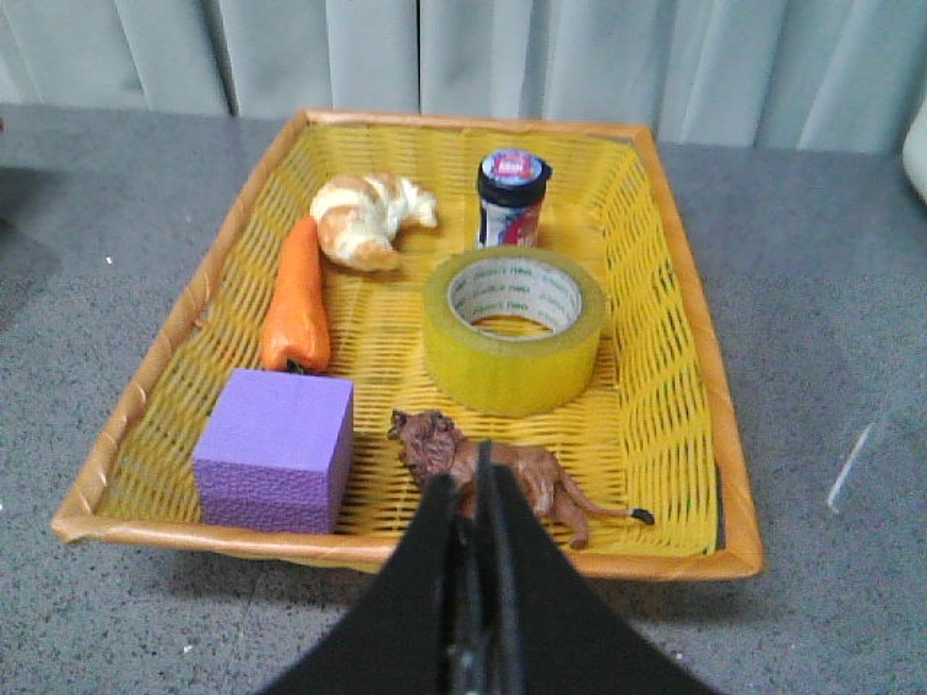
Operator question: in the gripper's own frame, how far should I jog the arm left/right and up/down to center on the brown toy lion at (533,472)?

Right: 1.3 inches, down: 4.6 inches

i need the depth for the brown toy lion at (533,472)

About 13.8 inches

